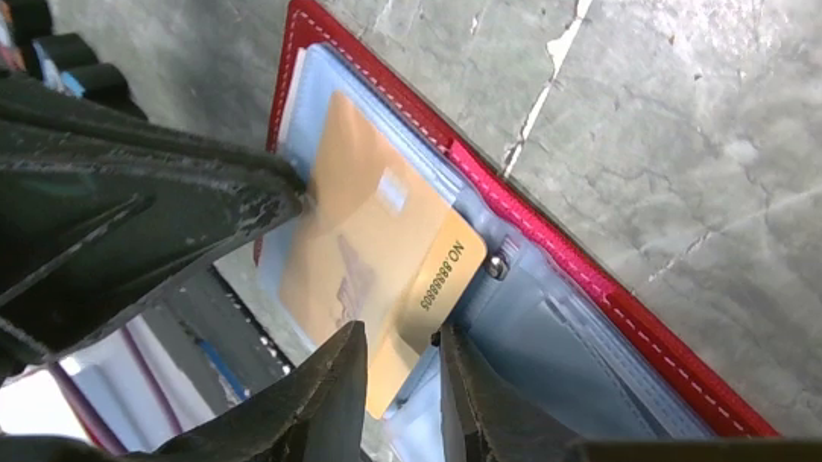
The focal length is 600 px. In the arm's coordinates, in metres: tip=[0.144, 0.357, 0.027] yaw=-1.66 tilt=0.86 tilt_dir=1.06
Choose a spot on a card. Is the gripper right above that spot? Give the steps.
Card: at (385, 257)
Spot straight below the gripper: (408, 334)
Offset right in the image ≈ -0.011 m
Offset up in the image ≈ 0.017 m
Image right, in the arm's axes = (cos(yaw), sin(yaw)) = (cos(-1.66), sin(-1.66)) = (-0.089, -0.996)
Image up, in the arm's axes = (-sin(yaw), cos(yaw)) = (0.996, -0.089)
Move = offset right × image right + offset up × image up = -0.011 × (-0.089, -0.996) + 0.017 × (0.996, -0.089) = (0.018, 0.009) m
Goal = tip + move = (0.144, 0.357) + (0.018, 0.009) = (0.162, 0.366) m
Length of the move = √(0.018² + 0.009²) = 0.02012 m
Lined up (within 0.02 m)? 0.02012 ≥ 0.02, so no
